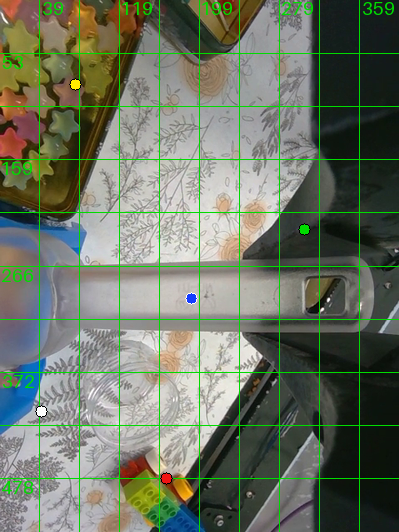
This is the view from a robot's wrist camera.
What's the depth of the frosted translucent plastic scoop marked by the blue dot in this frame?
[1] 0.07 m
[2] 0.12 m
[2]
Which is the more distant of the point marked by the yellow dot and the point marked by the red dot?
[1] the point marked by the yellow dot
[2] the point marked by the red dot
[2]
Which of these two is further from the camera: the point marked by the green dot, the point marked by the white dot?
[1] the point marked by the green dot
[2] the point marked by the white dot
[2]
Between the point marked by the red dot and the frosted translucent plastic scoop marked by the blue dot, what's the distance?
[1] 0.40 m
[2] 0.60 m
[1]
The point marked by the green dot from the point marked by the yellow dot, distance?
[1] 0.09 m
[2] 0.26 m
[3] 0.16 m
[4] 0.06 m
[2]
